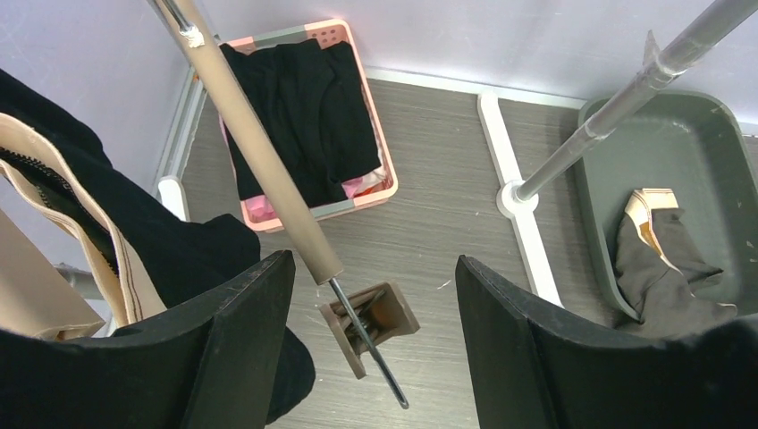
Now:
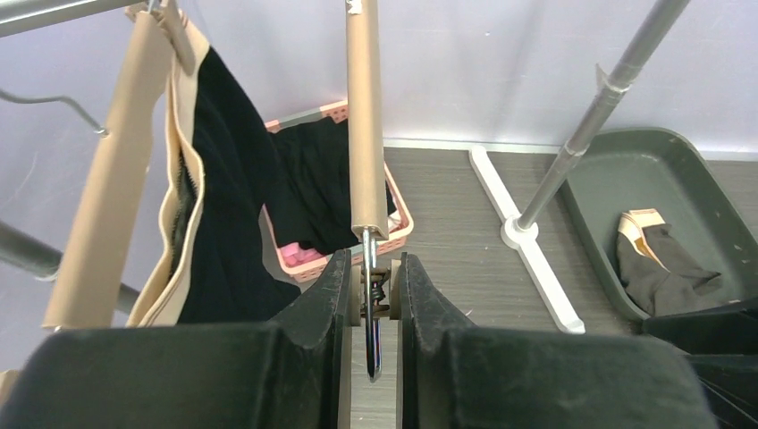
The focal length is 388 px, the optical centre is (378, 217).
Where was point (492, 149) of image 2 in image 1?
[503, 96]
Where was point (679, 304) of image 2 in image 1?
[670, 304]
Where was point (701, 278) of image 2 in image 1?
[700, 272]
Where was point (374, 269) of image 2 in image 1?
moved
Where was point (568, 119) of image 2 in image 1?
[598, 71]
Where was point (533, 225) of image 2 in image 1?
[533, 197]
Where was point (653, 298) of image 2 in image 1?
[645, 295]
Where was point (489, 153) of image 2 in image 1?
[500, 100]
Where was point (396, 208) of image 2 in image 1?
[381, 163]
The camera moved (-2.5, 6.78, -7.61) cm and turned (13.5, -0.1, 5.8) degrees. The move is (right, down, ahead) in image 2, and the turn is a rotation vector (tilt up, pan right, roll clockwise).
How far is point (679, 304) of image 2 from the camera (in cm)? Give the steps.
Match in image 1: (670, 304)
Lens distortion: small
With the camera's turn undone = (670, 304) rotated by (-13.5, 0.1, -5.8) degrees = (706, 374)
Shift in y = 374 - 304 = 70 px
Pixels from centre = 374 - 217 = 157 px
Depth = (focal length * move down - pixels from centre * move ahead) / shift = (388 * 6.78 - 157 * (-7.61)) / 70 = (2630.64 - (-1194.77)) / 70 = 3825.41 / 70 = 54.6 cm
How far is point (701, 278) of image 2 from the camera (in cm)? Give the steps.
Match in image 1: (700, 272)
Lens distortion: small
With the camera's turn undone = (700, 272) rotated by (-13.5, 0.1, -5.8) degrees = (727, 334)
Shift in y = 334 - 278 = 56 px
Pixels from centre = 334 - 217 = 117 px
Depth = (focal length * move down - pixels from centre * move ahead) / shift = (388 * 6.78 - 117 * (-7.61)) / 56 = (2630.64 - (-890.37)) / 56 = 3521.01 / 56 = 62.9 cm
